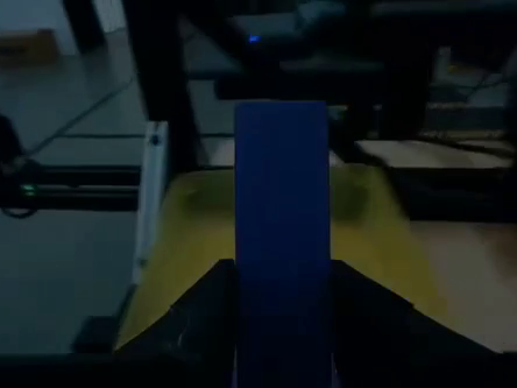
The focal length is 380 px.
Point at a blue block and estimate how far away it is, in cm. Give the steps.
Location: (282, 171)
Edge pixels: (235, 245), (328, 245)
Size in the image = 328 - 235 = 93 px
Real size ~ 2.3 cm
Distance from the camera = focal length * real size / size in the image = 380 * 2.3 / 93 = 9.4 cm
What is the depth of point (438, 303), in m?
0.23
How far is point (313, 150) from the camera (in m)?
0.09
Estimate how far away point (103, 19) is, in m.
5.33
